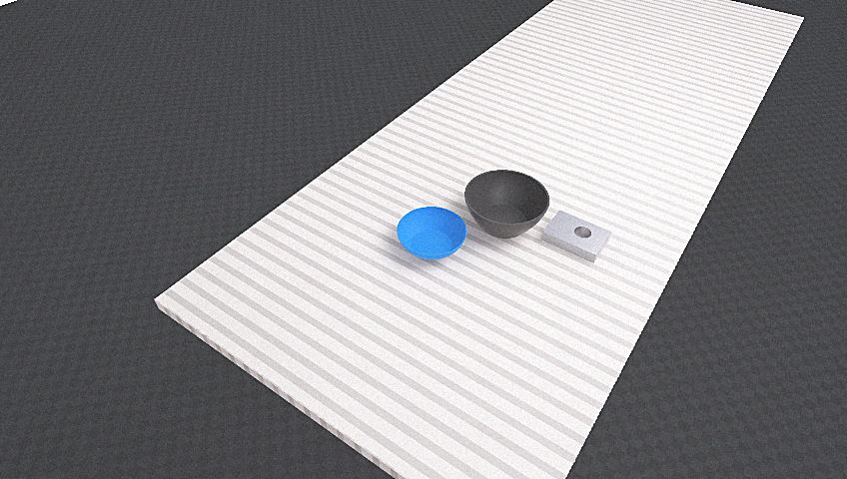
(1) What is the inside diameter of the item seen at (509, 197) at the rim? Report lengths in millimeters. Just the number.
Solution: 158
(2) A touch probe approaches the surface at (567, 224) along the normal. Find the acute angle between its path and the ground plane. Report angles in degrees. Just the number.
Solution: 90
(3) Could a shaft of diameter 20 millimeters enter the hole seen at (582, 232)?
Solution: Yes
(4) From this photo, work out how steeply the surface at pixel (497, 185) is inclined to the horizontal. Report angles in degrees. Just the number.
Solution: 65
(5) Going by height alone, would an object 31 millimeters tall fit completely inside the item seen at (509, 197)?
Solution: Yes
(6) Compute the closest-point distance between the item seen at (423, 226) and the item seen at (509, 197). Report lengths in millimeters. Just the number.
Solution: 19
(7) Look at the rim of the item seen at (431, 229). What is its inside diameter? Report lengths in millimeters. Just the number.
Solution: 131
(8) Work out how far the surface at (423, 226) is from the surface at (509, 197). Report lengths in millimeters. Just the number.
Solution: 198
